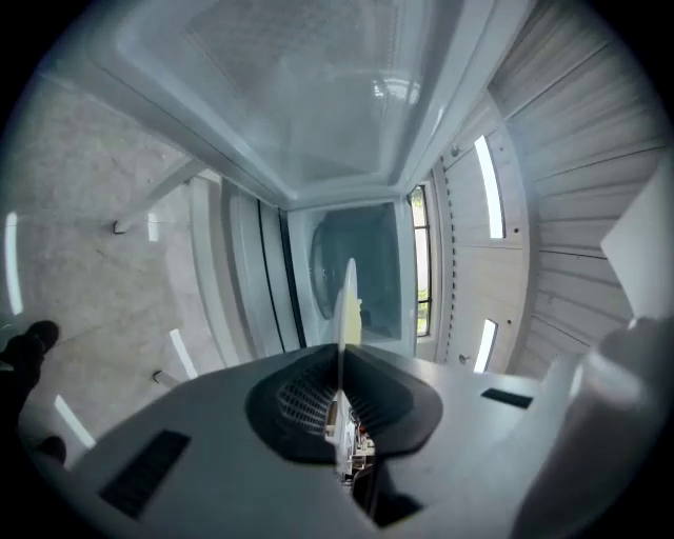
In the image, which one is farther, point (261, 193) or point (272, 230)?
point (272, 230)

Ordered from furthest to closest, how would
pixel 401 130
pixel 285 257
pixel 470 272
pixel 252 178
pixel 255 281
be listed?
1. pixel 470 272
2. pixel 285 257
3. pixel 255 281
4. pixel 252 178
5. pixel 401 130

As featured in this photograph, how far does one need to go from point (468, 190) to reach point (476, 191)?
187 millimetres

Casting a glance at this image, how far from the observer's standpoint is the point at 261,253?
209 mm

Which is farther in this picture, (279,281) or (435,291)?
(435,291)

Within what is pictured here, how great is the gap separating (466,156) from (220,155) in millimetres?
2821

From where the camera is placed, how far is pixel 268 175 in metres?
0.141

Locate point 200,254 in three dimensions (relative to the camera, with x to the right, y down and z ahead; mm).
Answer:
(-273, -29, 260)

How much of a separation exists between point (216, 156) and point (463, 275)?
297.6 centimetres

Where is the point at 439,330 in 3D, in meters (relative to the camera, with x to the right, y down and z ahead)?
(1.940, 1.168, 2.608)

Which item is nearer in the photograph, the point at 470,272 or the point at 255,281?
the point at 255,281

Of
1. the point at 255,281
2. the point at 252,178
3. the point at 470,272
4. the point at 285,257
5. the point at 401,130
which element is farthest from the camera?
the point at 470,272

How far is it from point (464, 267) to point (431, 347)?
1714mm

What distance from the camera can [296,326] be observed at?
288 millimetres

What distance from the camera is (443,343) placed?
2587 mm

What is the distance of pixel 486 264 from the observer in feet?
5.395

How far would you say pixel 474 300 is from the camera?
6.294 ft

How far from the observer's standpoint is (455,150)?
1.442 meters

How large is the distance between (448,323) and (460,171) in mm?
2615

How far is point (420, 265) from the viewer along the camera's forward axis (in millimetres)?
2820

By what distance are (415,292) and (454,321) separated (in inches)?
122.88

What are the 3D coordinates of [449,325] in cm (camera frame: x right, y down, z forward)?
(210.8, 108.2, 254.9)

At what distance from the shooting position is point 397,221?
244 millimetres
